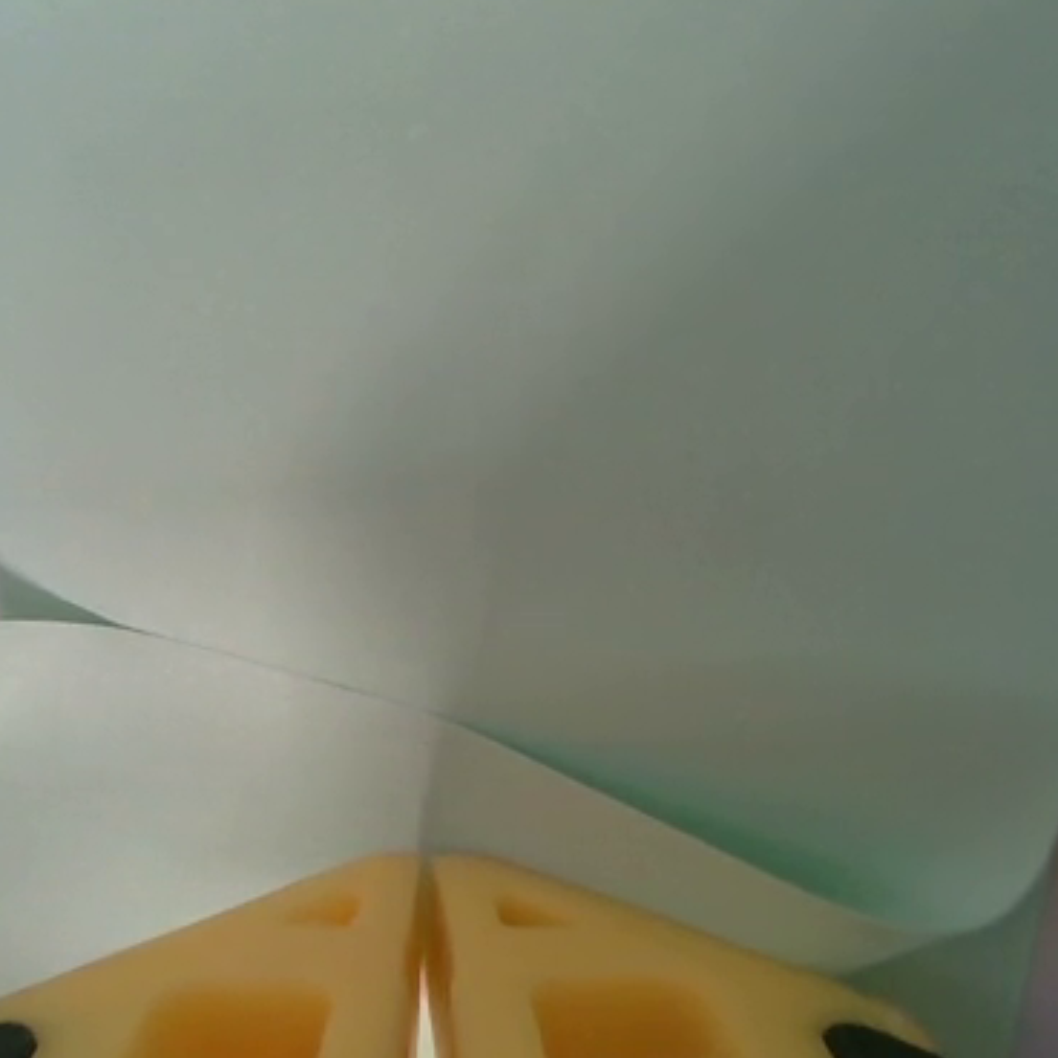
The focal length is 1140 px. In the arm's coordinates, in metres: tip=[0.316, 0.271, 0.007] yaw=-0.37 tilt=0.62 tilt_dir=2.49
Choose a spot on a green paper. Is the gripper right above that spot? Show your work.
Green paper: pixel (559, 263)
Going straight down, the gripper lands at: (437, 905)
Offset right in the picture ≈ 0.010 m
Offset up in the picture ≈ 0.053 m
Picture right, in the arm's axes = (cos(yaw), sin(yaw)) = (cos(-0.37), sin(-0.37)) = (0.932, -0.362)
Picture up, in the arm's axes = (-sin(yaw), cos(yaw)) = (0.362, 0.932)
Move = offset right × picture right + offset up × picture up = 0.010 × (0.932, -0.362) + 0.053 × (0.362, 0.932) = (0.029, 0.046) m
Goal = tip + move = (0.316, 0.271) + (0.029, 0.046) = (0.345, 0.317) m
Distance to move = √(0.029² + 0.046²) = 0.054 m
Lined up (within 0.02 m)? 0.054 ≥ 0.02, so no
